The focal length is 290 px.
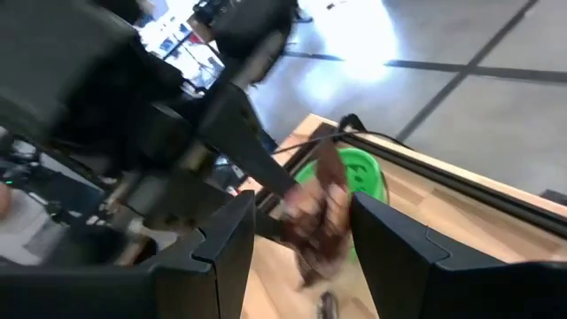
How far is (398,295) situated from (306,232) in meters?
0.041

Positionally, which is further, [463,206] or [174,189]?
[463,206]

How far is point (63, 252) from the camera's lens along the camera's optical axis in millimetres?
119

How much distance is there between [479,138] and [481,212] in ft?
4.052

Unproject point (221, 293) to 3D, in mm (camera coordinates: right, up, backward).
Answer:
(-13, -30, -63)

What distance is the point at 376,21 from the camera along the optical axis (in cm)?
303.3

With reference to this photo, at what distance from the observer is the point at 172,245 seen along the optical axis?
2.59 inches

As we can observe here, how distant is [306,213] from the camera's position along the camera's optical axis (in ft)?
0.363

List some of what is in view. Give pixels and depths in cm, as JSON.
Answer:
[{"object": "brown bar", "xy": [320, 213], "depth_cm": 10.6}]

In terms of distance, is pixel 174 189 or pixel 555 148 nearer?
pixel 174 189

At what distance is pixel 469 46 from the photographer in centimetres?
191.8

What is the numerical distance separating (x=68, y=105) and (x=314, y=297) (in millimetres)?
489

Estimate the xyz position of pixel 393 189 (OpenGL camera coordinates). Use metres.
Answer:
(0.207, -0.059, -0.534)

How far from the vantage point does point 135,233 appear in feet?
0.462

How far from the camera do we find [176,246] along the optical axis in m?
0.065

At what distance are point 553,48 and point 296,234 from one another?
6.891 ft

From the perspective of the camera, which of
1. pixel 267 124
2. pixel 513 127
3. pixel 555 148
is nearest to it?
pixel 555 148

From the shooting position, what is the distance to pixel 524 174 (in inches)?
46.84
